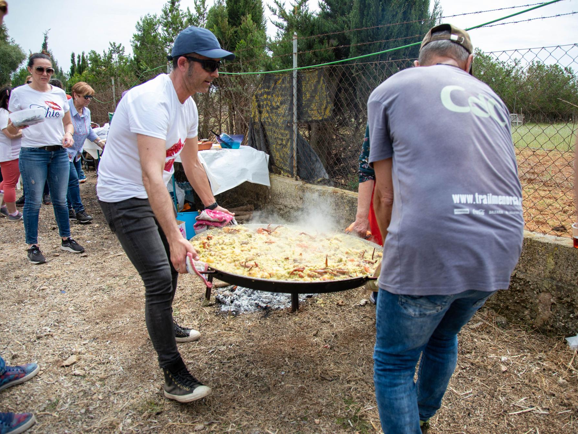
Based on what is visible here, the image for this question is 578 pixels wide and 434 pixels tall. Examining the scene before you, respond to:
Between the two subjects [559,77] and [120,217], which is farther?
[559,77]

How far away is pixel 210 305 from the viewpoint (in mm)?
4161

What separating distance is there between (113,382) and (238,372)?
924mm

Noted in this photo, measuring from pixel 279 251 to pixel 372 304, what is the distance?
1441mm

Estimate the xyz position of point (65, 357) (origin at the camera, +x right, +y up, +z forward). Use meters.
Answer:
(-1.83, -1.15, 3.31)

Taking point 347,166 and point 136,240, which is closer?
point 136,240

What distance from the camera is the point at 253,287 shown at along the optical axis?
2384 mm

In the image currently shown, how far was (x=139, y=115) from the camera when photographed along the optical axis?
2.32 m

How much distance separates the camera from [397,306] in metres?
1.78

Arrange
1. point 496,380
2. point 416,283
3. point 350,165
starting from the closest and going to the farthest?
point 416,283
point 496,380
point 350,165

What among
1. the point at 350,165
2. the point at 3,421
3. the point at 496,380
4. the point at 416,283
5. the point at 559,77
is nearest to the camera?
the point at 416,283

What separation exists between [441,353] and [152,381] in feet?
6.89

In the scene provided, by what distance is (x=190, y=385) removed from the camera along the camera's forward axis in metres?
2.69

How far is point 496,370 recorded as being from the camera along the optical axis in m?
3.05

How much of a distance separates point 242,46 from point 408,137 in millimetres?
7783

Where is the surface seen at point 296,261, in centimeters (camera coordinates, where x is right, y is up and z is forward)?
(6, -34, 302)

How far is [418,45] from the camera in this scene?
16.9ft

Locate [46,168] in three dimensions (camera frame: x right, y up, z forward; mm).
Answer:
(-3163, 631, 5267)

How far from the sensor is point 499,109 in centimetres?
187

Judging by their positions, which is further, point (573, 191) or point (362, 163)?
point (573, 191)

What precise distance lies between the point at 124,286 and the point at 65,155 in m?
2.09

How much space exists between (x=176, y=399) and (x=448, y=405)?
185 centimetres

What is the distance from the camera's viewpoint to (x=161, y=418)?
104 inches
